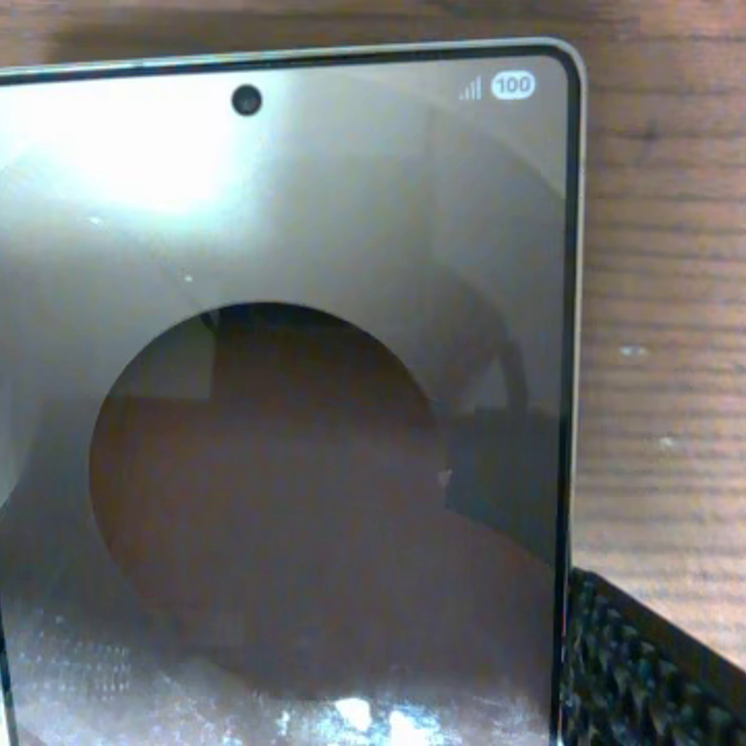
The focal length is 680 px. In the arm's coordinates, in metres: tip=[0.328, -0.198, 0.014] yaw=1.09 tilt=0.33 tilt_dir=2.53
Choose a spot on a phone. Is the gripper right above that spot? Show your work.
Phone: at (260, 235)
Spot straight below the gripper: (274, 612)
Offset right in the image ≈ -0.002 m
Offset up in the image ≈ 0.052 m
Image right, in the arm's axes = (cos(yaw), sin(yaw)) = (cos(1.09), sin(1.09)) = (0.462, 0.887)
Image up, in the arm's axes = (-sin(yaw), cos(yaw)) = (-0.887, 0.462)
Move = offset right * image right + offset up * image up = -0.002 * (0.462, 0.887) + 0.052 * (-0.887, 0.462) = (-0.047, 0.022) m
New position = tip + move = (0.328, -0.198) + (-0.047, 0.022) = (0.281, -0.176) m
Distance to move = sqrt((-0.047)^2 + 0.022^2) = 0.052 m
Lined up (within 0.02 m)? 0.052 >= 0.02, so no
